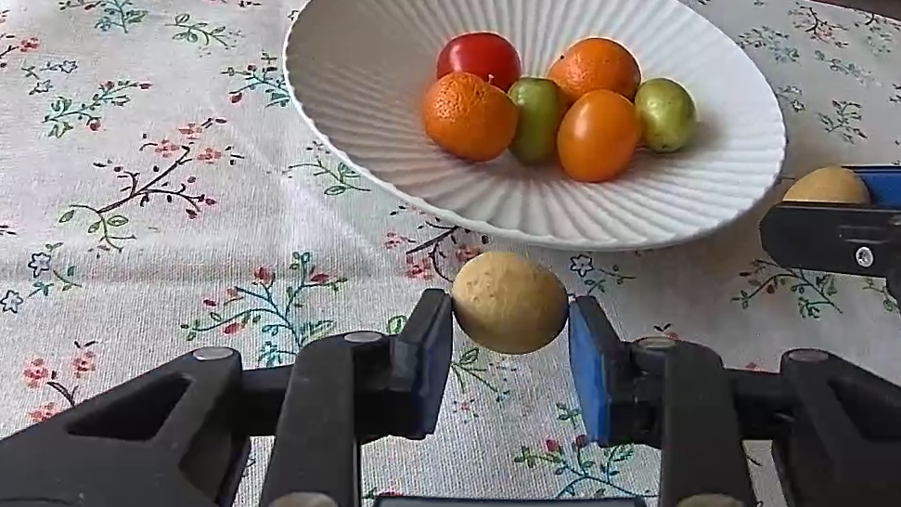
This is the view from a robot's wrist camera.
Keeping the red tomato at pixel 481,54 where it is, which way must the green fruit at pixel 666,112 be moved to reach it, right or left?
left
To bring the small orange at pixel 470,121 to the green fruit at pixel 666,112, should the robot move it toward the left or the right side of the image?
right
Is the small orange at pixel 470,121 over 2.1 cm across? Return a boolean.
true
